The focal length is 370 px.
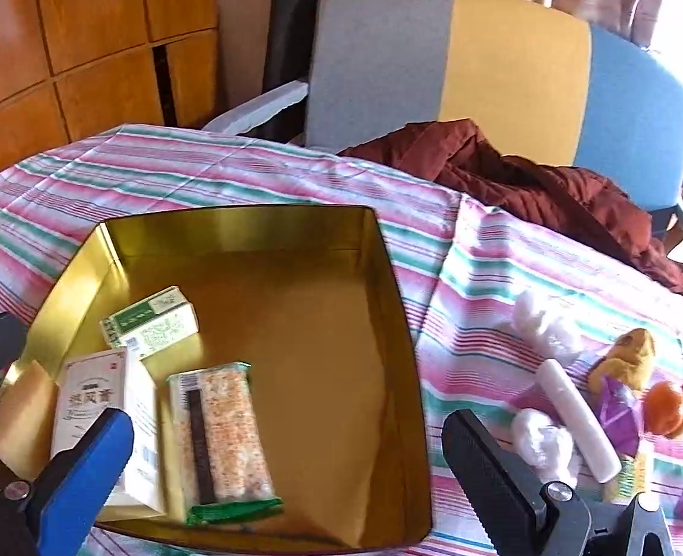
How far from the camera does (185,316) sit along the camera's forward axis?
0.268 m

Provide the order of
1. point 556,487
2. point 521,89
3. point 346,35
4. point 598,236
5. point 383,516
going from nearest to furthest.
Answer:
point 556,487, point 383,516, point 598,236, point 521,89, point 346,35

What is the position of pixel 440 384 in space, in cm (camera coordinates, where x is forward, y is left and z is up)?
(27.0, -7.8, -8.0)

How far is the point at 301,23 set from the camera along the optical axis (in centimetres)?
94.7

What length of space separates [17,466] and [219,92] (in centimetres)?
146.9

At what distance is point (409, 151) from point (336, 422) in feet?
1.563

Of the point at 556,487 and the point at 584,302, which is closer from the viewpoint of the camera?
the point at 556,487

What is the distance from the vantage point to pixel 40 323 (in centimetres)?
21.6

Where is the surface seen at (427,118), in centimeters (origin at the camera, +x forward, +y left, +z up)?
(90.1, -23.8, 42.0)

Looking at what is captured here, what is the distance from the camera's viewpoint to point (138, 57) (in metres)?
0.871

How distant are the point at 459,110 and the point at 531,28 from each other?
322mm

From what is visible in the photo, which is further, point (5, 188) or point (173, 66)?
point (173, 66)

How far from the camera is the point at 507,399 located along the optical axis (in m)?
0.251

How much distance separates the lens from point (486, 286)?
351 millimetres

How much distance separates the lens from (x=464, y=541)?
174 millimetres

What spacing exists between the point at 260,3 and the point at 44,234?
1.190 m

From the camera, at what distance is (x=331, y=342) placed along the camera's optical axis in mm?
284
